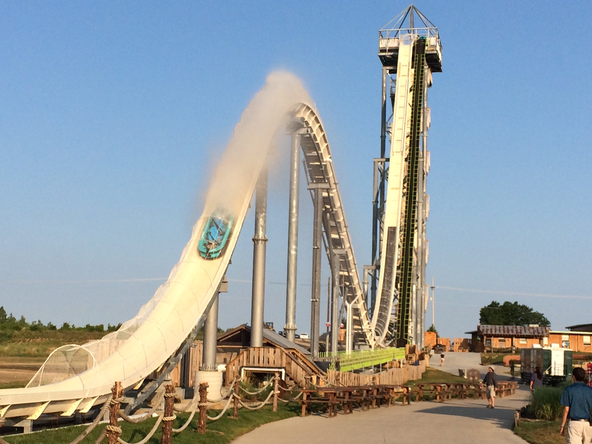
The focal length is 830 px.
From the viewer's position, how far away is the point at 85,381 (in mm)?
18922

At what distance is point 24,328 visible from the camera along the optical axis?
7006 centimetres

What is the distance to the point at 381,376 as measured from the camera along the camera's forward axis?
33625 millimetres

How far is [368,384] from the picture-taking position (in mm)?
30016

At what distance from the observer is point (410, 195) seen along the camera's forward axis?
200ft

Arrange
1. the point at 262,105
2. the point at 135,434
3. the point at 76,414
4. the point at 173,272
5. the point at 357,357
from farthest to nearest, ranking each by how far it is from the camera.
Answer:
the point at 357,357 > the point at 262,105 > the point at 173,272 > the point at 76,414 > the point at 135,434

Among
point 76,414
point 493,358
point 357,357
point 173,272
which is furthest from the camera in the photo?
point 493,358

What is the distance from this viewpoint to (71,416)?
19672 millimetres

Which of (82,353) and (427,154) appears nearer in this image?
(82,353)

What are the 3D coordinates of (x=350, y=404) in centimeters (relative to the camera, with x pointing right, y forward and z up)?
(160, 2447, -536)

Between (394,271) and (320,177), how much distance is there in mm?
19347

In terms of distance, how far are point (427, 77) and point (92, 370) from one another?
172 ft

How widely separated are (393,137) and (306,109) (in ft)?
93.7

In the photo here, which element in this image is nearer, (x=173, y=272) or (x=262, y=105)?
(x=173, y=272)

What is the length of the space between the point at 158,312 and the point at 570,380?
14712 millimetres

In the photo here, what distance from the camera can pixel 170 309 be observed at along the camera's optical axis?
22.8m

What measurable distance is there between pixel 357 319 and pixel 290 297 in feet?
45.0

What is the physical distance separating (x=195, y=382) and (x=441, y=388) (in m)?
11.3

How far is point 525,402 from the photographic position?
31781 millimetres

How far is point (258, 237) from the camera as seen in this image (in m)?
29.2

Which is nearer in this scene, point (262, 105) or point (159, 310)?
point (159, 310)

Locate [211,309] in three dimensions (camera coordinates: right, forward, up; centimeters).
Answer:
(-249, 2448, -256)

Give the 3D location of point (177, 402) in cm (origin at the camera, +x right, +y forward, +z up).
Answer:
(-314, 2219, -480)
